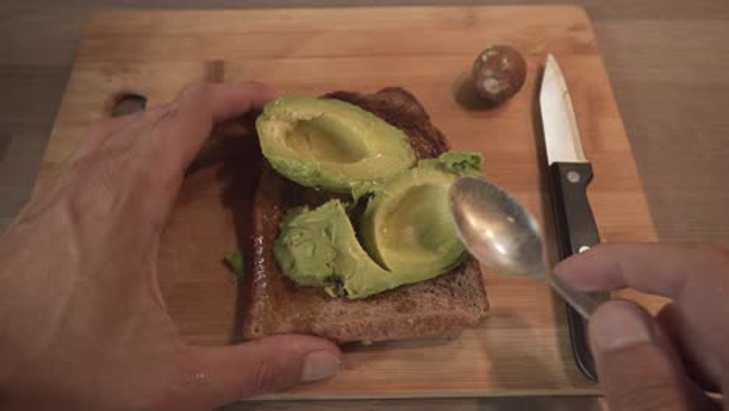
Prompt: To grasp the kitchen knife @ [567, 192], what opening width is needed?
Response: 0.019 meters wide.

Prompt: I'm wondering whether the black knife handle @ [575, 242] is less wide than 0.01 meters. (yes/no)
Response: No.

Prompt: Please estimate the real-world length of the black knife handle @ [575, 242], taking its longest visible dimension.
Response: Estimated 0.116 meters.

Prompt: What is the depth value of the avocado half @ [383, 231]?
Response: I'd estimate 0.465 meters.

